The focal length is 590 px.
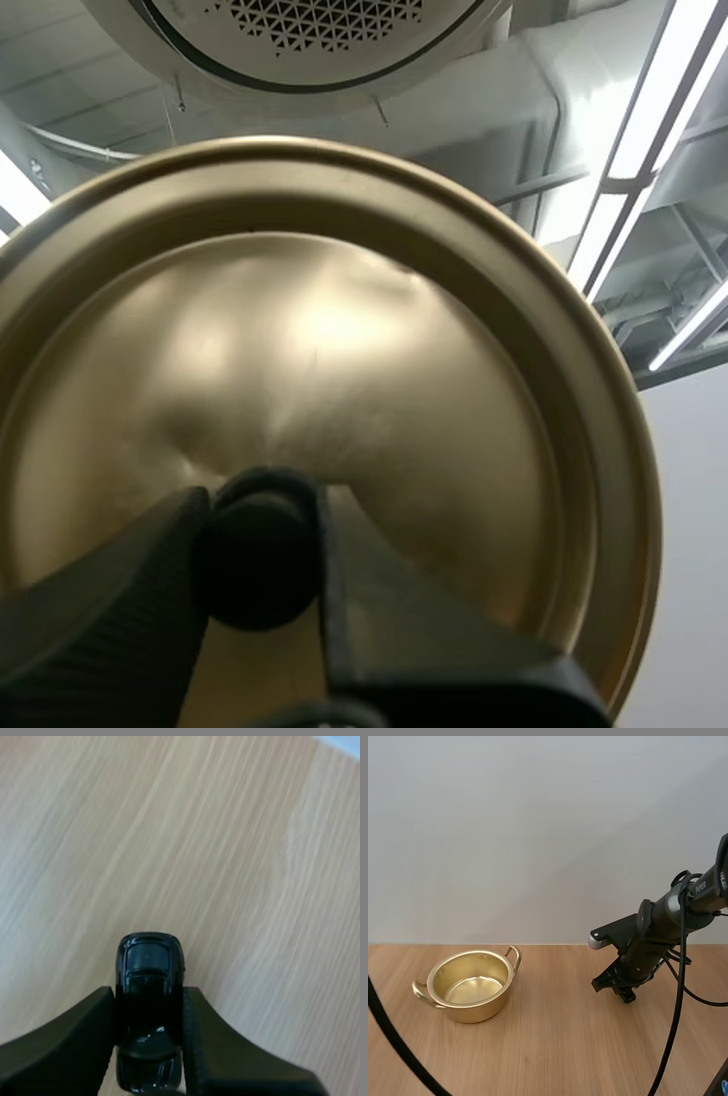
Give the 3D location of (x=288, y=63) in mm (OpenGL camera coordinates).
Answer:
(-159, 636, -1230)

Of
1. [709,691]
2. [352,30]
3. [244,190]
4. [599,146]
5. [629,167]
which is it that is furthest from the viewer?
[599,146]

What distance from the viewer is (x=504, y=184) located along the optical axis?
2.48 meters

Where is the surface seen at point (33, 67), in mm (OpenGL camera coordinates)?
(-1155, 1040, -1976)

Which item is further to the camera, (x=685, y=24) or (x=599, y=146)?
(x=599, y=146)

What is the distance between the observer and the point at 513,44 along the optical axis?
1950mm

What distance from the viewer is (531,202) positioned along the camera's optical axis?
2.58 metres

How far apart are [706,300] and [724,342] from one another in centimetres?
70.4

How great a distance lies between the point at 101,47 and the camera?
6.433 feet

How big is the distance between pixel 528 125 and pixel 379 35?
3.965 ft

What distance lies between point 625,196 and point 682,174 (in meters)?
0.64

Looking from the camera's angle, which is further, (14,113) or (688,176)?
(688,176)

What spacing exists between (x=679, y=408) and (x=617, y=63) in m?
1.99

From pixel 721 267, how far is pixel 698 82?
205.1 cm

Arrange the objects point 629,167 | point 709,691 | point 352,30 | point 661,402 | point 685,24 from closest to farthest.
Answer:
point 709,691 < point 661,402 < point 352,30 < point 685,24 < point 629,167

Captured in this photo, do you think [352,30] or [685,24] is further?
[685,24]

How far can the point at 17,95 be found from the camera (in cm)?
205.0

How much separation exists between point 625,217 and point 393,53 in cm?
128.3

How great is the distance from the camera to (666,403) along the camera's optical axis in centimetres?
51.0

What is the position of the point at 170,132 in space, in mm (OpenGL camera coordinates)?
(-774, 926, -2303)

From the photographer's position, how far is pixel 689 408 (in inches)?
19.90

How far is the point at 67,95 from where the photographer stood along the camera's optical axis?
2.09 m

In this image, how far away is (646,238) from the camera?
342.4 cm
